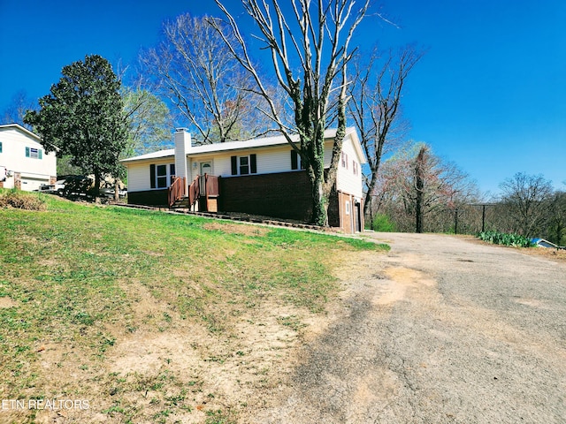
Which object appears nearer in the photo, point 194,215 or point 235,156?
point 194,215

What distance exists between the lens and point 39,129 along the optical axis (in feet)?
63.9

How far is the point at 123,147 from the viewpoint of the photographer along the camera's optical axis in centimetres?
2114

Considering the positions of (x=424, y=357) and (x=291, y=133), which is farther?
(x=291, y=133)

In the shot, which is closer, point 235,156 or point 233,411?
point 233,411

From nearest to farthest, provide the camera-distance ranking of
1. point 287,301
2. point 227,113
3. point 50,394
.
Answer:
point 50,394
point 287,301
point 227,113

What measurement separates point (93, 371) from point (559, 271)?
9.68m

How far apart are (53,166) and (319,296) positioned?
37.6 m

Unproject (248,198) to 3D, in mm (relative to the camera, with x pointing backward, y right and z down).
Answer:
(-19922, -2011, -789)

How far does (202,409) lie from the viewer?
285 centimetres

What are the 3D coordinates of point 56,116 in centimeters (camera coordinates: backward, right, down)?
(-1912, -1254, -530)

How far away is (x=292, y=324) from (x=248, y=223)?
35.4 feet

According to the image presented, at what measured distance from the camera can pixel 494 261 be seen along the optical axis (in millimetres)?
9836

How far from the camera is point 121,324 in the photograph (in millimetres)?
3977

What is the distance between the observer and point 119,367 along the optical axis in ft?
10.7

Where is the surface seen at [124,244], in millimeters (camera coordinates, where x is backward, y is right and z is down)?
(-6668, -3059, 622)

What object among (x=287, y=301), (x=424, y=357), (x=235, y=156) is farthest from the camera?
(x=235, y=156)

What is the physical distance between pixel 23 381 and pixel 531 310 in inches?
246

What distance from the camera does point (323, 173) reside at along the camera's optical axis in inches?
679

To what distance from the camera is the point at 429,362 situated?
355cm

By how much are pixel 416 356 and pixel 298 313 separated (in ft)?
6.24

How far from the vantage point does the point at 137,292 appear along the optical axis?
189 inches

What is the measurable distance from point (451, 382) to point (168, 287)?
387cm
